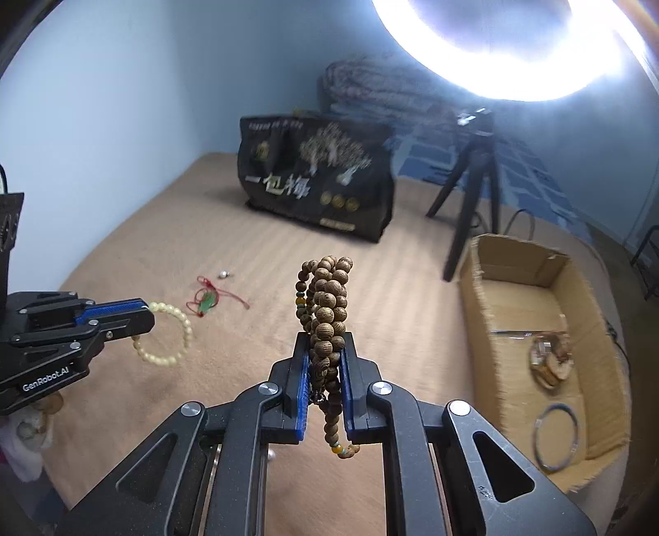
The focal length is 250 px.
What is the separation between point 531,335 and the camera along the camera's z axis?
0.670 ft

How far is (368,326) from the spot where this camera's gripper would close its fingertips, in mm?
120

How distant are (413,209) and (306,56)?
33.89 inches

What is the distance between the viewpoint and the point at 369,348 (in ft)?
0.735

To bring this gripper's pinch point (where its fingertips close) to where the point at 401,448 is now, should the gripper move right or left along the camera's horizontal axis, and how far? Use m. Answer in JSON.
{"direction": "right", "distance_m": 0.018}

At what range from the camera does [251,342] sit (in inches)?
9.17

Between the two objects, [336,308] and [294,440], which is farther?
[336,308]

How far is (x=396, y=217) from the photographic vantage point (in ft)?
1.204

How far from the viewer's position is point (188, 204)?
1.402ft

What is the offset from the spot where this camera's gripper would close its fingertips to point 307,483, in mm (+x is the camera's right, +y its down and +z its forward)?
(-13, 121, 14)

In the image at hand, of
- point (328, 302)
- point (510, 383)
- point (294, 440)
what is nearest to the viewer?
point (294, 440)

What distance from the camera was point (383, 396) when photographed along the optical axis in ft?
0.236

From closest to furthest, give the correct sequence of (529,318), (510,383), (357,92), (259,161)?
(510,383), (529,318), (259,161), (357,92)

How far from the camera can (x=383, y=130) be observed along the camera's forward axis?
9.59 inches

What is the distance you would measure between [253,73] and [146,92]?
0.363 metres

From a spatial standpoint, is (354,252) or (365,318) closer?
(365,318)

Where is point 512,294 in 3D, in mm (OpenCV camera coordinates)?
(230, 25, 246)

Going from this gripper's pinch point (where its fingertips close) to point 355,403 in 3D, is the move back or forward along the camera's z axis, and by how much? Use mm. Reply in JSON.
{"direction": "back", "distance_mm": 58}

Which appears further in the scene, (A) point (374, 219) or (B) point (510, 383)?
(A) point (374, 219)

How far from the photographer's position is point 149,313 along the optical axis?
0.145 meters

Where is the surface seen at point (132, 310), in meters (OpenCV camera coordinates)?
(-0.130, 0.025, 0.135)

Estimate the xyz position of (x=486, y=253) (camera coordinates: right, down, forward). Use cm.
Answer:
(18.6, -2.4, 24.7)

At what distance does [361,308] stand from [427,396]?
11.1cm

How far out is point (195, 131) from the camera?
1.663 ft

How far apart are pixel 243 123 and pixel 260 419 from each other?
0.383m

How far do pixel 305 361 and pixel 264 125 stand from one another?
33.2cm

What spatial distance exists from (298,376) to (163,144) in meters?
0.611
